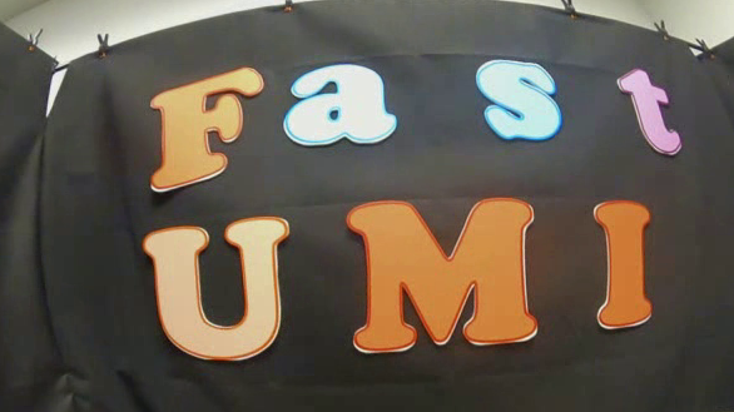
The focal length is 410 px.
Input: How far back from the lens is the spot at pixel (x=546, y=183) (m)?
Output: 0.792 meters
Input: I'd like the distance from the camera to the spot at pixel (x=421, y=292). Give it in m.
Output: 0.735 meters
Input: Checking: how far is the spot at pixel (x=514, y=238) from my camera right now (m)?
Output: 0.761 meters
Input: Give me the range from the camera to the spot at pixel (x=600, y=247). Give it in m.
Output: 0.762 meters
